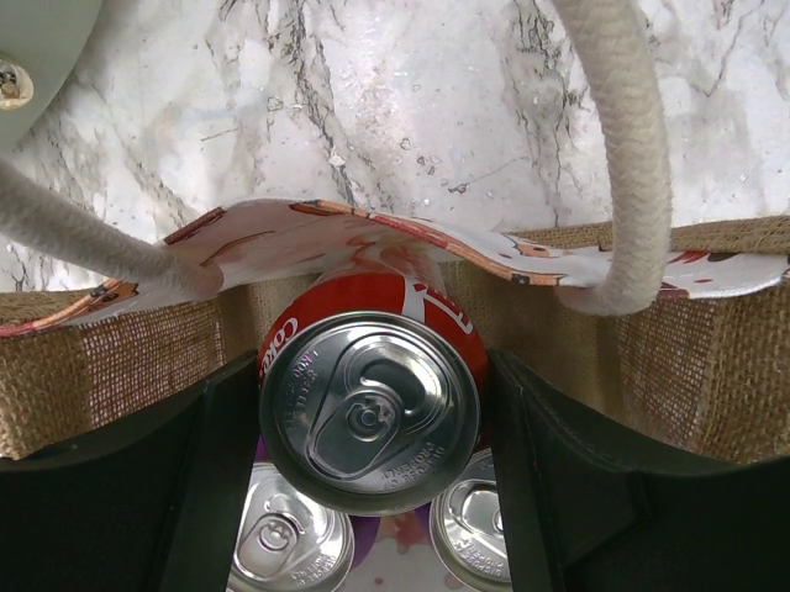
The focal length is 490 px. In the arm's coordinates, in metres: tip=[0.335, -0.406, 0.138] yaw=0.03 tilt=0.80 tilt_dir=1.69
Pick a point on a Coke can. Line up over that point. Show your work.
Coke can: pixel (374, 364)
Where the gripper would land: (376, 362)
Offset right in the image ≈ 0.004 m
Offset up in the image ≈ 0.006 m
Image right, in the arm's axes = (cos(yaw), sin(yaw)) = (cos(0.03), sin(0.03)) = (1.000, 0.030)
Image up, in the arm's axes = (-sin(yaw), cos(yaw)) = (-0.030, 1.000)
Move = offset right * image right + offset up * image up = 0.004 * (1.000, 0.030) + 0.006 * (-0.030, 1.000) = (0.004, 0.006) m
New position = tip + move = (0.335, -0.406) + (0.004, 0.006) = (0.339, -0.400) m
Length of the move = sqrt(0.004^2 + 0.006^2) = 0.007 m
Lined up before the move (within 0.02 m)? 0.007 < 0.02, so yes
